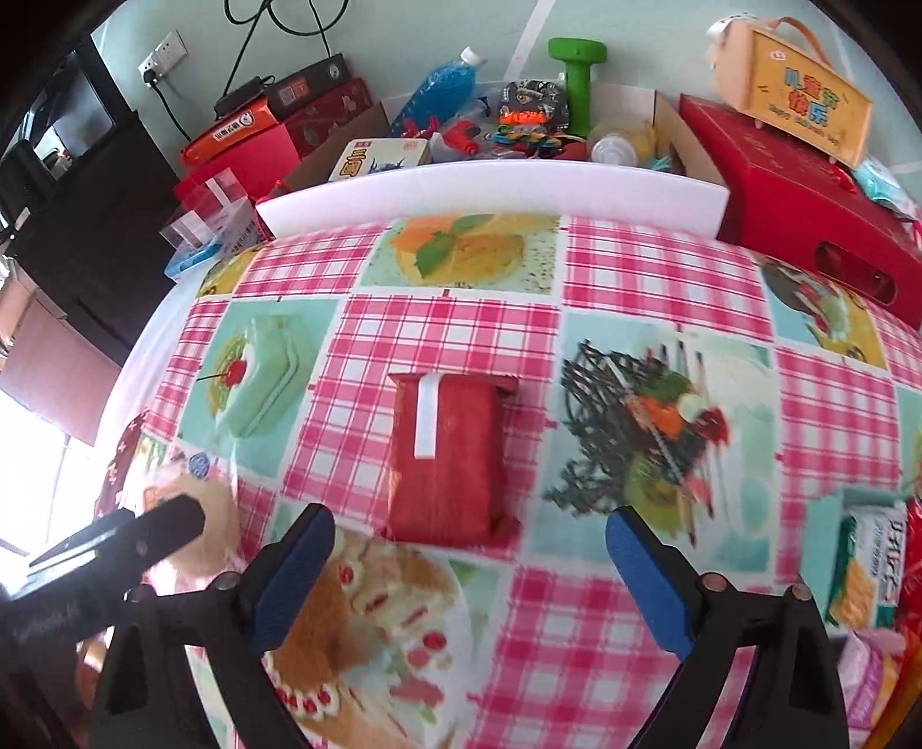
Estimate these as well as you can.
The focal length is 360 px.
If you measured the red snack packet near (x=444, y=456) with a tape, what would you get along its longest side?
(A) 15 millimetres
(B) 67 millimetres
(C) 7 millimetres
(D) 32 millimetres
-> (B)
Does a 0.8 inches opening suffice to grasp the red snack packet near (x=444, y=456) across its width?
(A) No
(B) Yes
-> (A)
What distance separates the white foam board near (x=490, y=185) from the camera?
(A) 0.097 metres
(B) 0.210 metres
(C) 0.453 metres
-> (B)
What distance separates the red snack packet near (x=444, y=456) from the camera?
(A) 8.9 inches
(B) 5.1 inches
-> (B)
